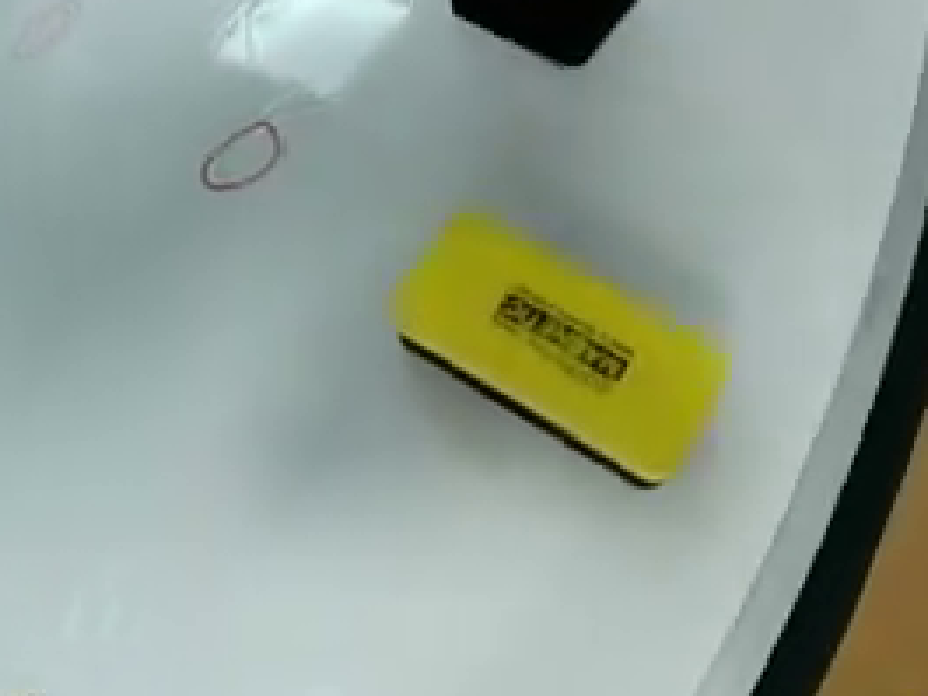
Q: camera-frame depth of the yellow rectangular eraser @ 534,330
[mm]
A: Around 239 millimetres
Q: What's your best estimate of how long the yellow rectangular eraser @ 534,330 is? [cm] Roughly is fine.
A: Around 11 centimetres
